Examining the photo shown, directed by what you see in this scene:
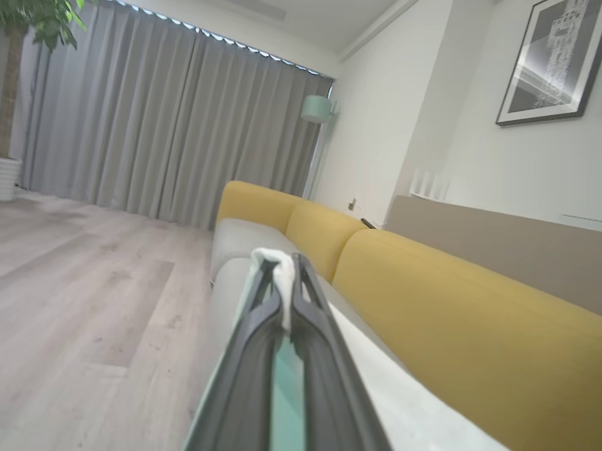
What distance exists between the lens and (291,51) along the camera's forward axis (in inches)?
132.07

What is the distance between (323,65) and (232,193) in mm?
1831

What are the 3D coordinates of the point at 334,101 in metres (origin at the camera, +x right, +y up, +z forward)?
(0.360, 1.342, 3.393)

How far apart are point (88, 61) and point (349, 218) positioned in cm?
307.6

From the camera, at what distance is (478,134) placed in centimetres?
173.5

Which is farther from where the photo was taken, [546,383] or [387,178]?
[387,178]

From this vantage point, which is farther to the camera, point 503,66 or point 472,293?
point 503,66

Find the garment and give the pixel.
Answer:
(285, 272)

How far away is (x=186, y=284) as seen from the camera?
73.66 inches

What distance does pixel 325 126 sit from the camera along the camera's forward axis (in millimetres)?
3534

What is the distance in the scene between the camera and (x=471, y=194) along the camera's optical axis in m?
1.678

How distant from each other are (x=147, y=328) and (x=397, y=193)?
155.5 centimetres

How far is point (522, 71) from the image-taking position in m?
1.533

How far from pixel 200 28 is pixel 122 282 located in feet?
9.000

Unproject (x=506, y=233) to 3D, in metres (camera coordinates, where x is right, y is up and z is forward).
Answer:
(0.758, -0.032, 1.152)

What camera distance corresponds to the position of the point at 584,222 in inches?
44.63

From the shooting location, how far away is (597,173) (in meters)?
1.144

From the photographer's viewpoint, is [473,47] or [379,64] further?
[379,64]
